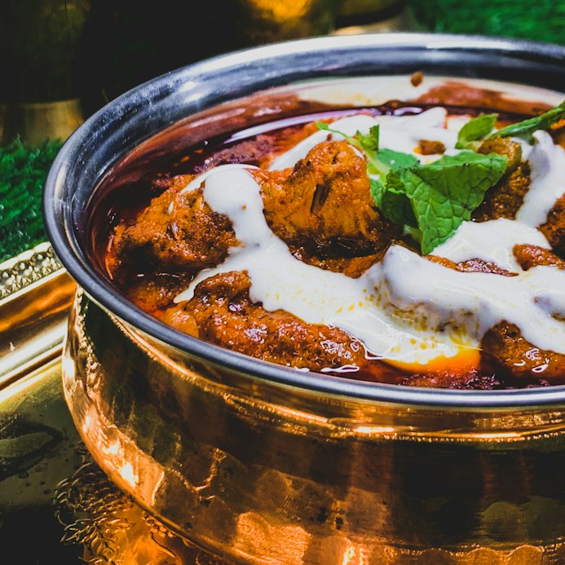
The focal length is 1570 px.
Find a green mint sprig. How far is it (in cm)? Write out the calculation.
Position in the image: (425, 187)
Edges: (319, 126), (479, 202)
Span in the image = √((479 - 319)² + (202 - 126)²) = 177 px
Physical span ≈ 4.6 cm
Distance = focal length · physical span / span in the image = 1570 · 4.6 / 177 = 40.8 cm
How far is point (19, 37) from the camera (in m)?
0.57
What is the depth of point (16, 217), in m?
0.54
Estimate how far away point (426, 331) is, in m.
0.38
